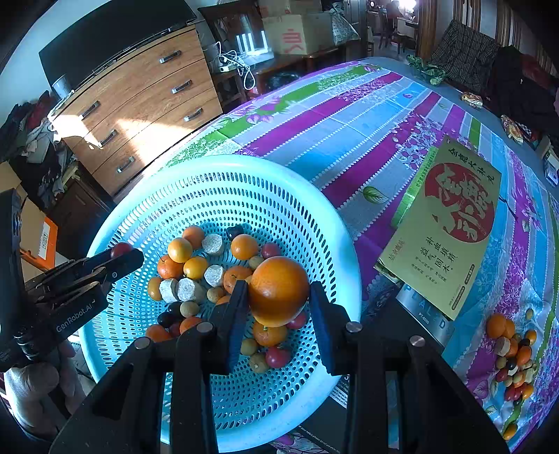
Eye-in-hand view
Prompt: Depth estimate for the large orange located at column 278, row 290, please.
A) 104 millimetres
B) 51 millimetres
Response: A)

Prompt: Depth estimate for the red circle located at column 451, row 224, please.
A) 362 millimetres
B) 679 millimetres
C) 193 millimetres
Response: C)

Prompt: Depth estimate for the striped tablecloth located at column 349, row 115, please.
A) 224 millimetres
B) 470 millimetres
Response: B)

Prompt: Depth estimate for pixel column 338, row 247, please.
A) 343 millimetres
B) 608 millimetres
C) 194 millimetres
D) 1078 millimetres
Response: C)

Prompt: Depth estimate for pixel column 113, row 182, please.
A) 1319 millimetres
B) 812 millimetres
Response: B)

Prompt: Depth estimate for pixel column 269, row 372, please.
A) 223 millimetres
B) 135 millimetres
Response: A)

